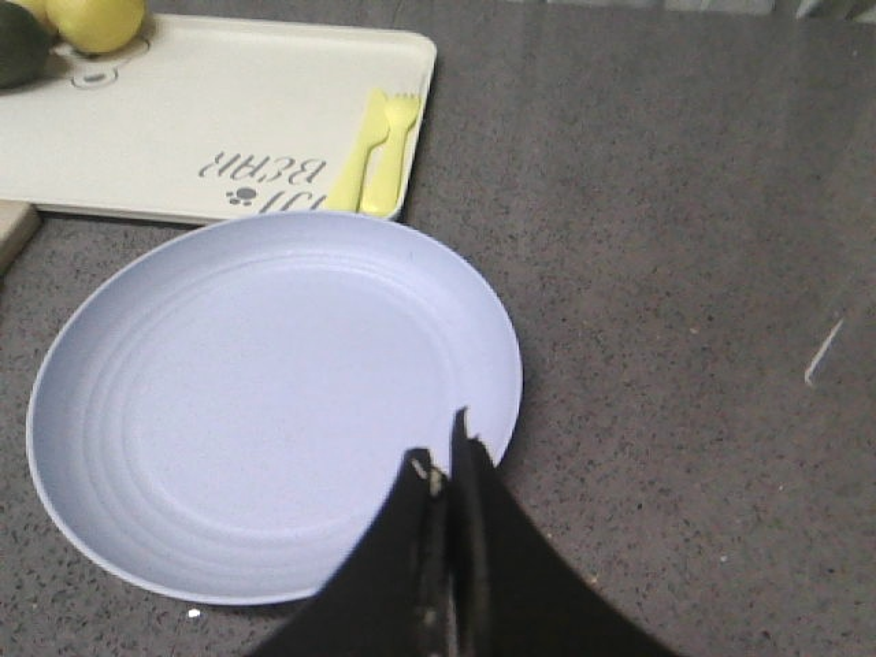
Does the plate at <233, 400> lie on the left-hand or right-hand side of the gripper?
left

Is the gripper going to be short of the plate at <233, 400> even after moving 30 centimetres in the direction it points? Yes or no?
no

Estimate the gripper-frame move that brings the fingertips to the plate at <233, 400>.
left by 10.6 centimetres; down by 9.1 centimetres; forward by 20.6 centimetres

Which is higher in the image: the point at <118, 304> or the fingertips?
the point at <118, 304>

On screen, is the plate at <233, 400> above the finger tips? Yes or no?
yes

